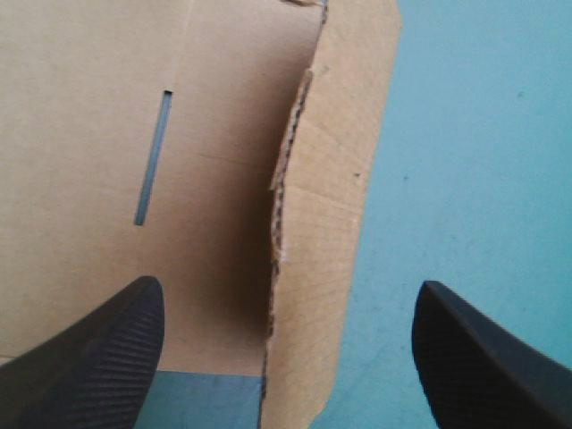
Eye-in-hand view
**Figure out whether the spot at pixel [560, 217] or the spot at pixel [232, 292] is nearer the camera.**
Between the spot at pixel [232, 292] and the spot at pixel [560, 217], the one that comes first in depth is the spot at pixel [232, 292].

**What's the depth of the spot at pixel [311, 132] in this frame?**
The distance from the camera to the spot at pixel [311, 132] is 5.3 inches.

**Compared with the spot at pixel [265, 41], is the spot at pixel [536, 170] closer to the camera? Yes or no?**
No

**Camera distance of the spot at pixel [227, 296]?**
The estimated depth of the spot at pixel [227, 296] from the camera is 7.9 inches.

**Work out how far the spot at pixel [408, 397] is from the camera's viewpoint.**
The spot at pixel [408, 397] sits 8.9 inches from the camera.

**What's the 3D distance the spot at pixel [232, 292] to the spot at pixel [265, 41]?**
From the spot at pixel [232, 292] to the spot at pixel [265, 41] it is 4.6 inches.

